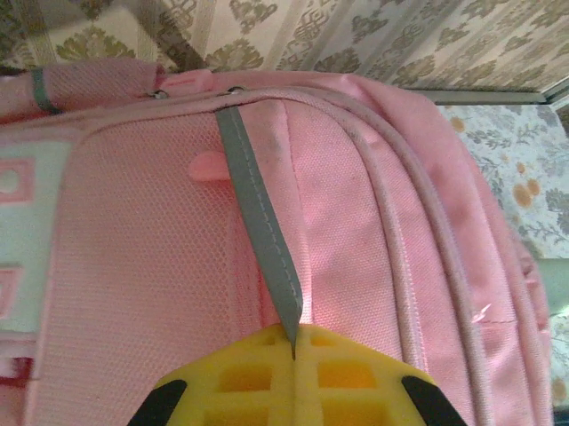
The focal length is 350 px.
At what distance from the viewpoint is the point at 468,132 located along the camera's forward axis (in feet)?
1.84

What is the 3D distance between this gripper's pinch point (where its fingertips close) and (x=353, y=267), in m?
0.05

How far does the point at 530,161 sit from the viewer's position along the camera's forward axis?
60.2 cm

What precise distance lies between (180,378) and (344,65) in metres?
0.47

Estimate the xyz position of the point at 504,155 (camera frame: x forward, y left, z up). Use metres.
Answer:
(0.579, -0.366, 0.098)

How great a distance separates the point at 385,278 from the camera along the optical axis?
139 millimetres

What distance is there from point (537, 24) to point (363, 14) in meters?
0.29

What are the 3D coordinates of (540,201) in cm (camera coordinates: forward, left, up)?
(58.0, -42.9, 2.1)

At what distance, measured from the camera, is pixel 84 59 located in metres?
0.34

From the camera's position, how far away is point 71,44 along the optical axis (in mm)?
321

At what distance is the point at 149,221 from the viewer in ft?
0.46

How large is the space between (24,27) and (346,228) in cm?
33.5

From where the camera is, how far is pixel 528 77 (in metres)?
0.64

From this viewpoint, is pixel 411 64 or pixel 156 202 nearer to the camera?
pixel 156 202

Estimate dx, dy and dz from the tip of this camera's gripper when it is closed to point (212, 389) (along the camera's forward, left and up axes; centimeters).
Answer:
(-3.1, 1.5, 0.2)

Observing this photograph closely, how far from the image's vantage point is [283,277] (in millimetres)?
87

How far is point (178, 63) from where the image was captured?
14.92 inches

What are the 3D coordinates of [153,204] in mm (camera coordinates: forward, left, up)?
(140, 55, 4)

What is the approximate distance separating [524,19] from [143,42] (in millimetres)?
490

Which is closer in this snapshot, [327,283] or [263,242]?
[263,242]

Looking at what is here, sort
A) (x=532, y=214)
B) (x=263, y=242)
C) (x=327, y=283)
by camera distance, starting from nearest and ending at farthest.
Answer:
(x=263, y=242)
(x=327, y=283)
(x=532, y=214)

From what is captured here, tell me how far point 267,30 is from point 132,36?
0.444 ft

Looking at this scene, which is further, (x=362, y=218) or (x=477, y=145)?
(x=477, y=145)

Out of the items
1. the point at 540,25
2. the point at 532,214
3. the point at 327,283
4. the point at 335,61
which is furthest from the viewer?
the point at 532,214

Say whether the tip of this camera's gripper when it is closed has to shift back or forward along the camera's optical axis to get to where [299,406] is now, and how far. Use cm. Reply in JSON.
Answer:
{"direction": "back", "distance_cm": 3.8}

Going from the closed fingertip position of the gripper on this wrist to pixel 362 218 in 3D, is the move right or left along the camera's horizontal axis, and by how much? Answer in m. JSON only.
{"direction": "right", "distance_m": 0.029}
